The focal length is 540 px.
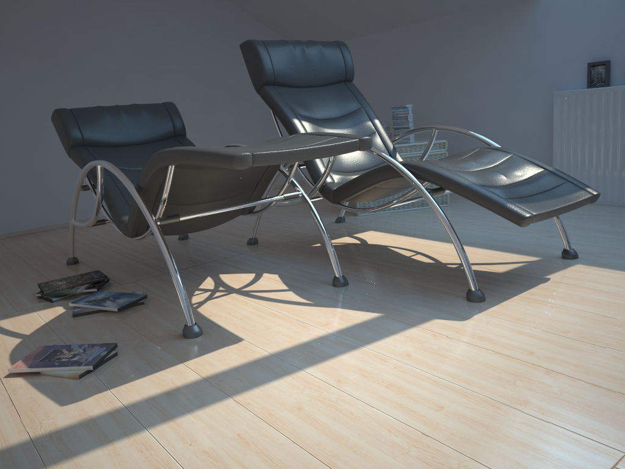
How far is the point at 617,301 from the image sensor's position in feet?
6.74

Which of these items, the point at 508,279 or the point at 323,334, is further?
the point at 508,279

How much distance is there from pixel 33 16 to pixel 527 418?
4.80 metres

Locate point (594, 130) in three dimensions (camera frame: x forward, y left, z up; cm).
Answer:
(372, -194, 72)

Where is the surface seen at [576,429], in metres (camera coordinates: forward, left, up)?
(1.30, -0.64, -0.47)

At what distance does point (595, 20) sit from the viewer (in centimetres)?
369

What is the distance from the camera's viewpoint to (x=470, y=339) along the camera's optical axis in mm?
1841

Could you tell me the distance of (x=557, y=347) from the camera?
5.67ft

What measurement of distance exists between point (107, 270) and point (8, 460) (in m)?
1.91

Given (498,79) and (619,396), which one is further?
(498,79)

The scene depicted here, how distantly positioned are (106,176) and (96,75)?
2422 mm

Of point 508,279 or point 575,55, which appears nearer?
point 508,279

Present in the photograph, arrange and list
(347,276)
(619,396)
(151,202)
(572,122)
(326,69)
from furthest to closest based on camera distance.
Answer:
(572,122)
(326,69)
(347,276)
(151,202)
(619,396)

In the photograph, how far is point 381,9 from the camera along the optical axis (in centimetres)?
481

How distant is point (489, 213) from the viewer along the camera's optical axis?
3841mm

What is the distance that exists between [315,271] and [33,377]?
139cm

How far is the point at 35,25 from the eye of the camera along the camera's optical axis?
177 inches

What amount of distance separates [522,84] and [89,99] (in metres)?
3.68

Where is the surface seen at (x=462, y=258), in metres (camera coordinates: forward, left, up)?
(2.20, -0.61, -0.10)

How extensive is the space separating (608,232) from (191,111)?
3947 mm

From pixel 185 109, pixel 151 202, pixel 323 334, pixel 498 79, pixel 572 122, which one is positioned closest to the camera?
pixel 323 334

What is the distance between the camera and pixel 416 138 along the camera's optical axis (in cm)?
471

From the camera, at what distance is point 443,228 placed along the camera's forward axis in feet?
11.5
